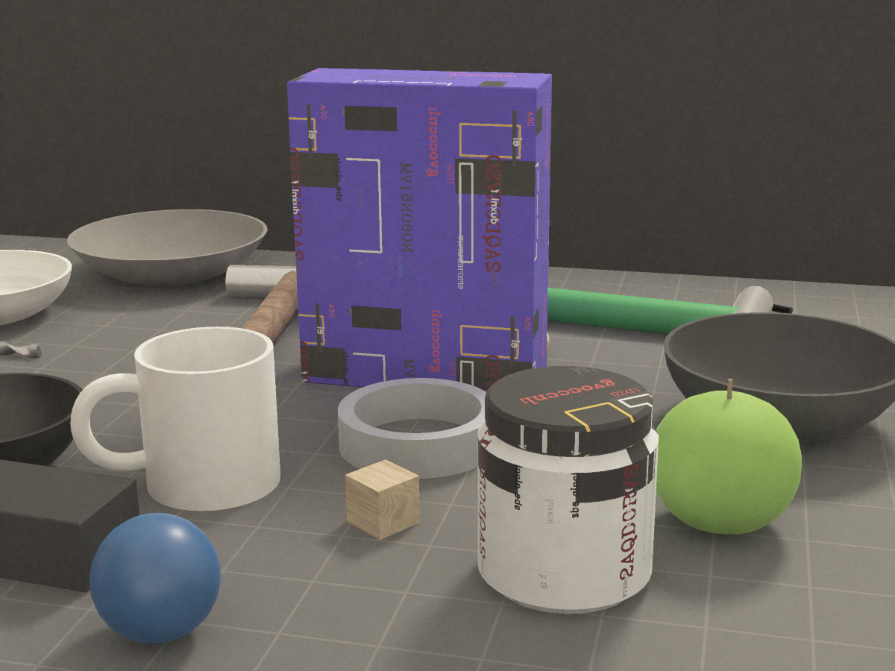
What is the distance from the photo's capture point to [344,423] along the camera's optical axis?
74.4 cm

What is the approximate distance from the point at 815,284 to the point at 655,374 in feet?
0.853

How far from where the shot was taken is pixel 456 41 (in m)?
1.331

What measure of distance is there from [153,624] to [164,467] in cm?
15.5

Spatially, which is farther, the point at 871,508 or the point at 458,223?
the point at 458,223

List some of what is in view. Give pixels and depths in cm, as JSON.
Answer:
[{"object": "bowl", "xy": [789, 367], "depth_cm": 84.3}, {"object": "mug", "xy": [196, 418], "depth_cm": 67.5}]

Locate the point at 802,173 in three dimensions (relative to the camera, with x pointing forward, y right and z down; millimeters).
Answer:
(1294, 356, -163)

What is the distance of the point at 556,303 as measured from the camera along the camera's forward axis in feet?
3.171

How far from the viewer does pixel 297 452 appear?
0.763 meters

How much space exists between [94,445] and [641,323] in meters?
0.424

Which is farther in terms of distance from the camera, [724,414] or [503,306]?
[503,306]

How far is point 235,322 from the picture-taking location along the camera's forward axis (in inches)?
38.90

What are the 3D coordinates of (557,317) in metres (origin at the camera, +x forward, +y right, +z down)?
(0.970, 0.083, -0.014)

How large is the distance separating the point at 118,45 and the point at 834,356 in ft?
2.990

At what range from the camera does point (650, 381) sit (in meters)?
0.866

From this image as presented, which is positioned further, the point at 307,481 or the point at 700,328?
the point at 700,328

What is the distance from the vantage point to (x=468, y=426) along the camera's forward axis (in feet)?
2.416

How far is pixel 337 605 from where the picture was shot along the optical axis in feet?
1.975
